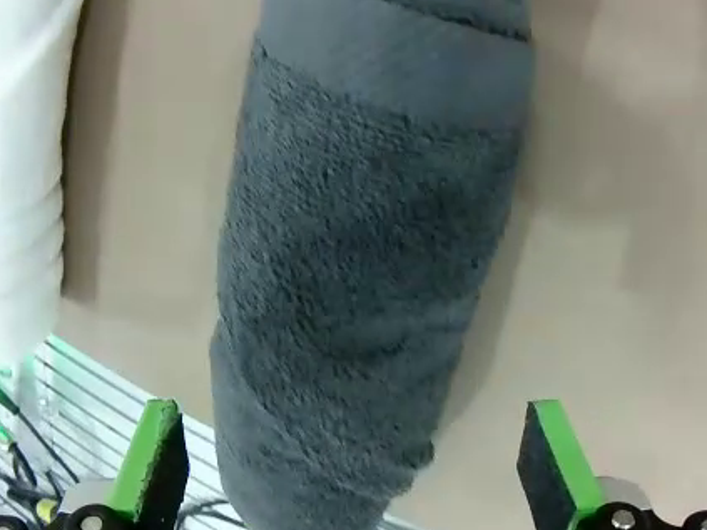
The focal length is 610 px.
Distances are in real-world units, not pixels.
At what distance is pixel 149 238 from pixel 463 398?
0.152 meters

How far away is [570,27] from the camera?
0.168 meters

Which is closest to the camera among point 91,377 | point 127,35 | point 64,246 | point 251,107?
point 251,107

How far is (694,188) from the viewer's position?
0.557ft

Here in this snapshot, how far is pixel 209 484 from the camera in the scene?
537mm

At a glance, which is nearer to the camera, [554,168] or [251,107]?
[251,107]

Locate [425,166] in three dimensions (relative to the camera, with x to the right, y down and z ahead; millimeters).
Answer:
(16, -22, 134)

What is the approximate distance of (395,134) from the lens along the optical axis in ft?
0.422

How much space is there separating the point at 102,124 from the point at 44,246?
0.063 meters

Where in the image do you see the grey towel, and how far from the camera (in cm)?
(371, 218), 13.8 cm

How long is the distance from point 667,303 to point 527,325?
0.050 metres

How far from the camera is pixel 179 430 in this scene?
0.127m

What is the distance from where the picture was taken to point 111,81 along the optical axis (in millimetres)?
242

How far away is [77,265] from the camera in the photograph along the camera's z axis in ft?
0.955

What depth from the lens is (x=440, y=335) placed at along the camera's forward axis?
0.164m

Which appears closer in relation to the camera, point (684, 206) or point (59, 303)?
point (684, 206)

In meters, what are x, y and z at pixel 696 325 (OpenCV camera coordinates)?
(0.116, 0.021, 0.184)

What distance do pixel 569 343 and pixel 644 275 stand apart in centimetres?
3.7
